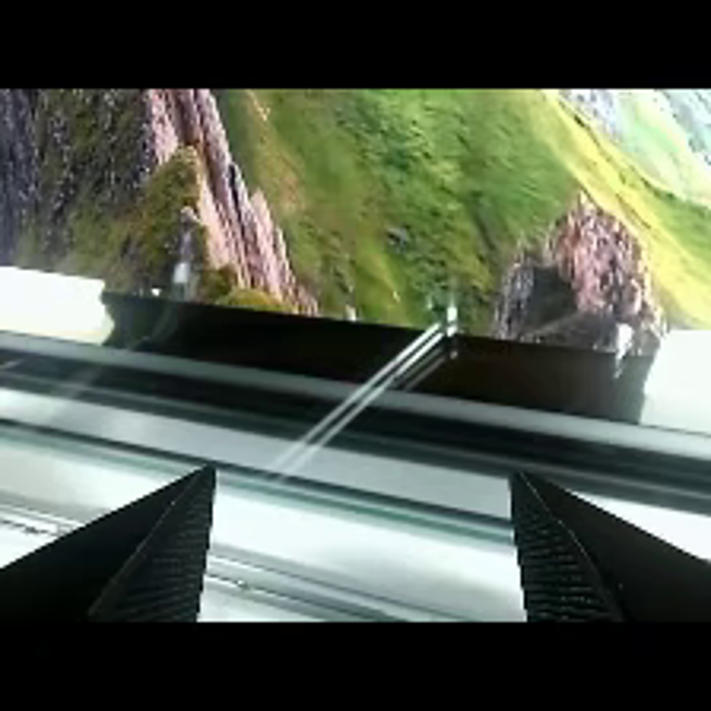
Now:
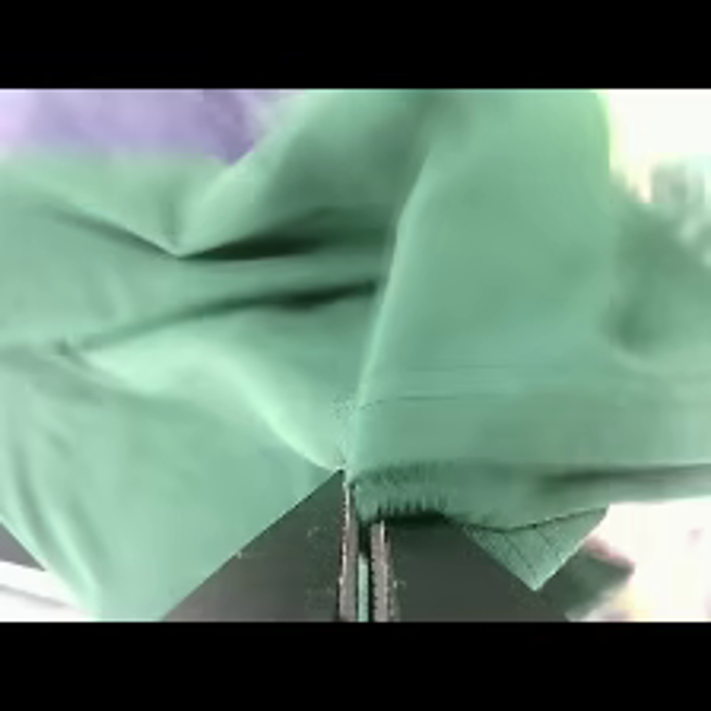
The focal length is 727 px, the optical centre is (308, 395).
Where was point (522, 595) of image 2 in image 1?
on the gripper
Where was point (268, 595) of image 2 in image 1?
on the gripper
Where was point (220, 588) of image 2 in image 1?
on the gripper
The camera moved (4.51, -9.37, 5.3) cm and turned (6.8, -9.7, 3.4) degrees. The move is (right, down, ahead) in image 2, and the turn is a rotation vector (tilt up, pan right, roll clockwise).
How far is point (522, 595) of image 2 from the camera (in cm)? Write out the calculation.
Same point in image 1: it moves with the camera, so can't triangulate
Depth by eye ≈ 11.0 cm
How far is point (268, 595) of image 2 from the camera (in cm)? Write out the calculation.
Same point in image 1: it moves with the camera, so can't triangulate
Depth by eye ≈ 10.9 cm
